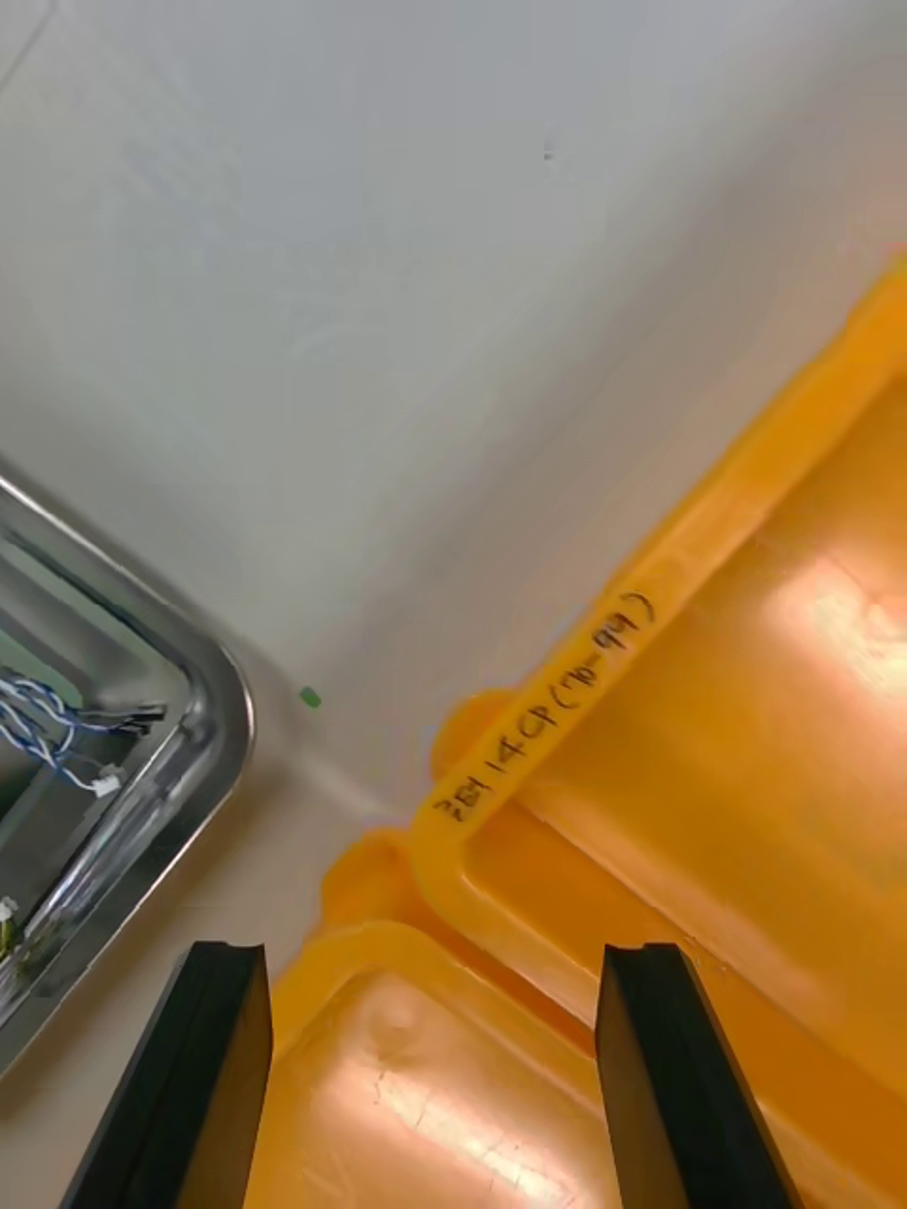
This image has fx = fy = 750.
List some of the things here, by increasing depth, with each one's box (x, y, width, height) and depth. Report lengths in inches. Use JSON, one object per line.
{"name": "metal tray", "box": [0, 465, 253, 608], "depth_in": 10.2}
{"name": "orange plastic bin", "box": [410, 263, 497, 942], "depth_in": 10.4}
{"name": "small green scrap", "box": [299, 686, 22, 22], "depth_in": 10.5}
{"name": "blue white wire", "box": [0, 669, 144, 128], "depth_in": 10.5}
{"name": "orange plastic bin", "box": [246, 835, 374, 374], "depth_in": 11.5}

